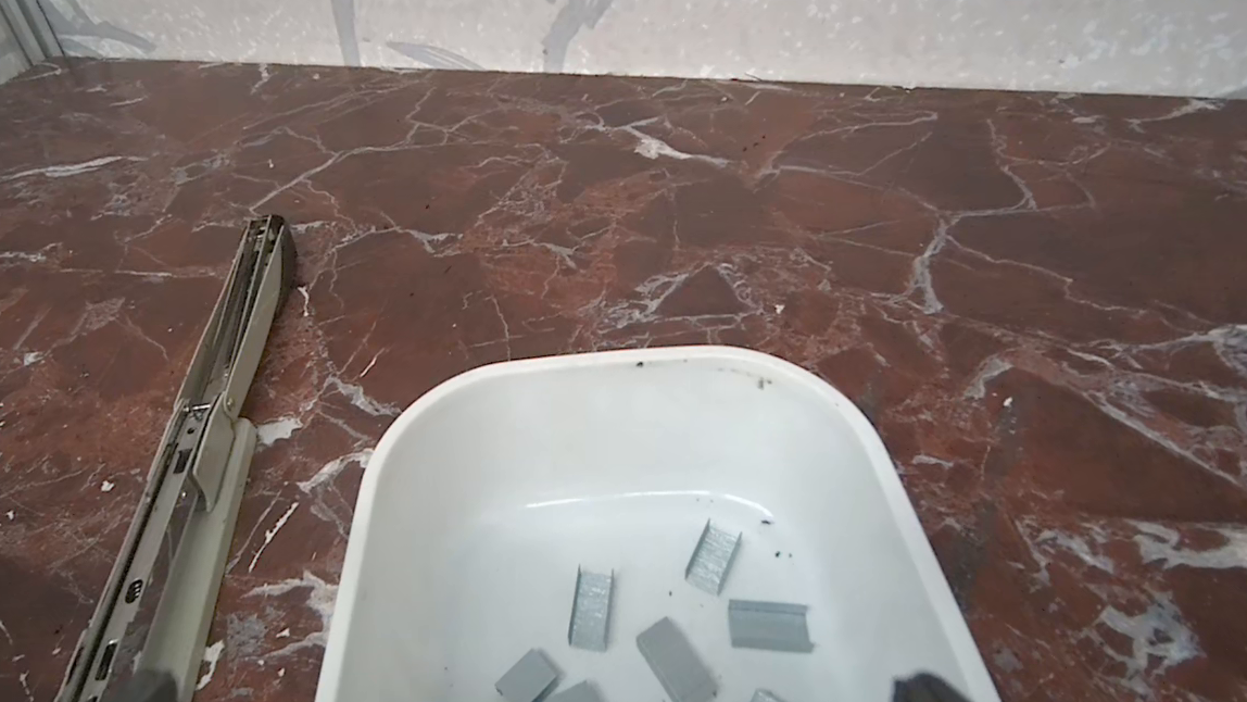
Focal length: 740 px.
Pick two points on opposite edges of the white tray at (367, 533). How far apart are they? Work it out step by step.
Real size ≈ 16.4 cm
Edges: (327, 640), (973, 640)
Apparent size = 973 - 327 = 646 px
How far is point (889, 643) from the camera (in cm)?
21.3
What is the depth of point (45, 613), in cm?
29.4
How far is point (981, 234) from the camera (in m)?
0.391
